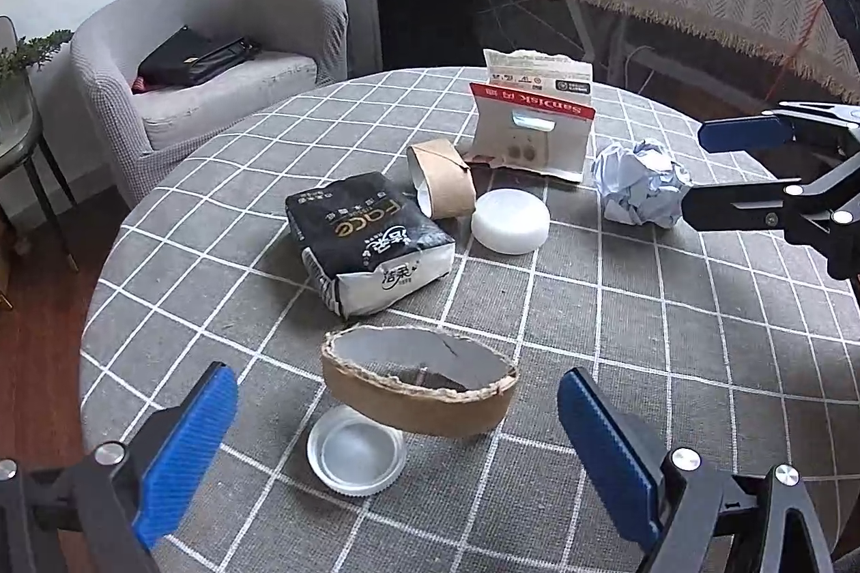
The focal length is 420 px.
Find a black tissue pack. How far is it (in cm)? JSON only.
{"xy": [367, 239], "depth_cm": 17.0}
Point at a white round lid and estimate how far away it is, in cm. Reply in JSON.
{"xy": [510, 219], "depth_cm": 19.4}
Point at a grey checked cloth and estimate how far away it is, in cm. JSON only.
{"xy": [637, 346], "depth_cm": 14.7}
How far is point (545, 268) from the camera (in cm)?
18.4
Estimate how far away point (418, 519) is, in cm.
10.8
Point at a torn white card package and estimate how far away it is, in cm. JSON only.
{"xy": [530, 127], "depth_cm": 24.9}
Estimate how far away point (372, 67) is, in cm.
151.4
